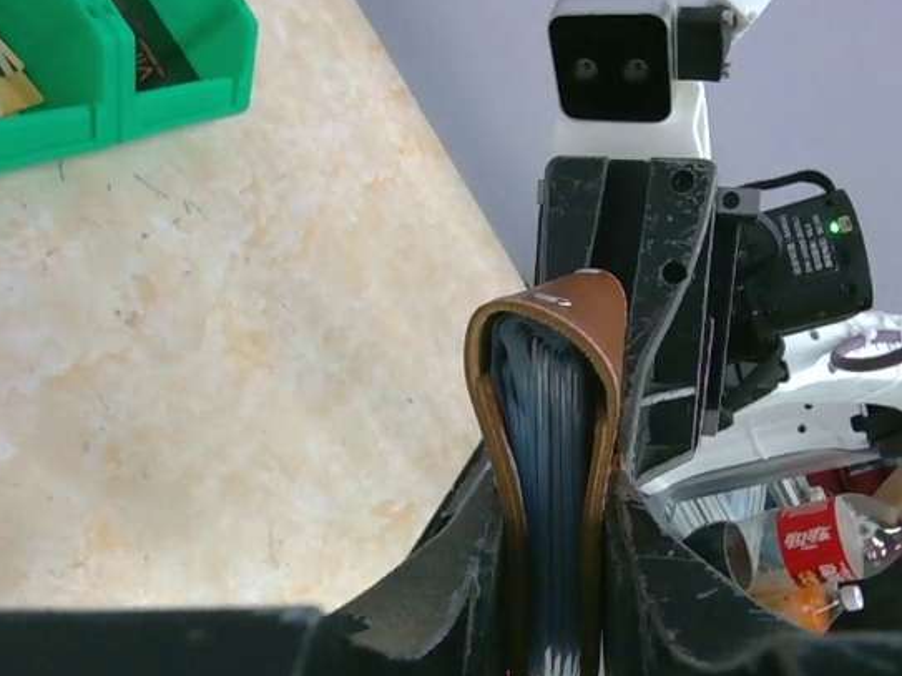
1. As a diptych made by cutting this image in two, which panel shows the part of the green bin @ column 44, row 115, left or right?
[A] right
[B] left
B
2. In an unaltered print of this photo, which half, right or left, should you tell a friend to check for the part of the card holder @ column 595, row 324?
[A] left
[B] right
B
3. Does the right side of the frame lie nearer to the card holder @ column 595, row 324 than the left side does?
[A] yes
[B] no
A
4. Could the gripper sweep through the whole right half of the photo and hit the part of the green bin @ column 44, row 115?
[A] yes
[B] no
B
